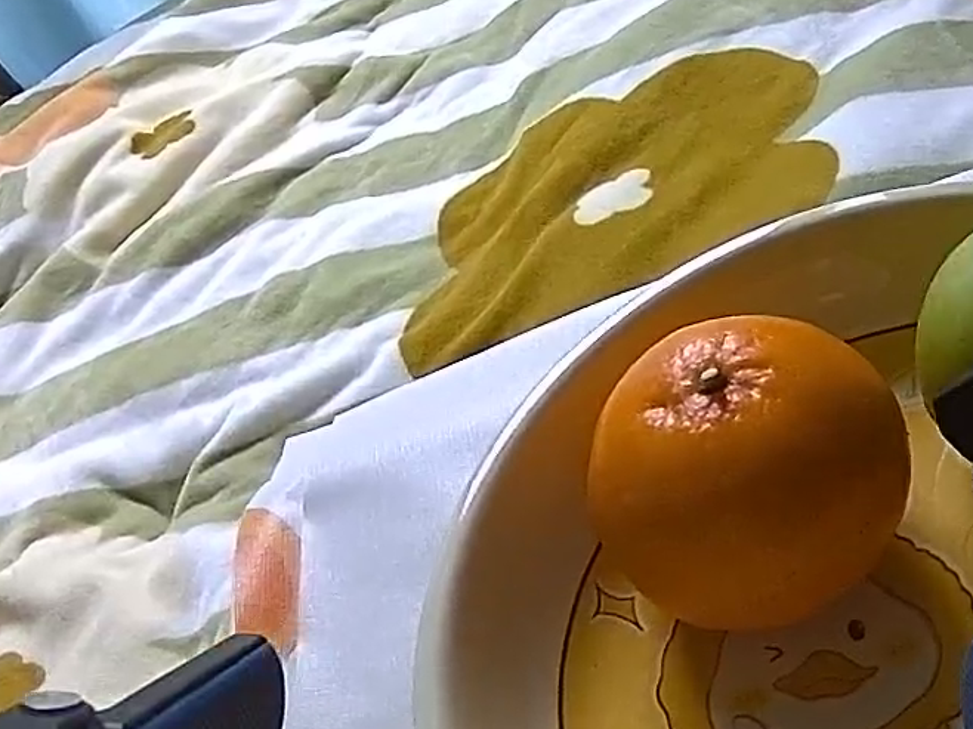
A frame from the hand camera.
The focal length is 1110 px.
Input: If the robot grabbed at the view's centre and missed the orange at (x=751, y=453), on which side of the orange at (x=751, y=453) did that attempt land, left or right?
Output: left
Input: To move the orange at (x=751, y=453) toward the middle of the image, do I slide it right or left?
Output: left
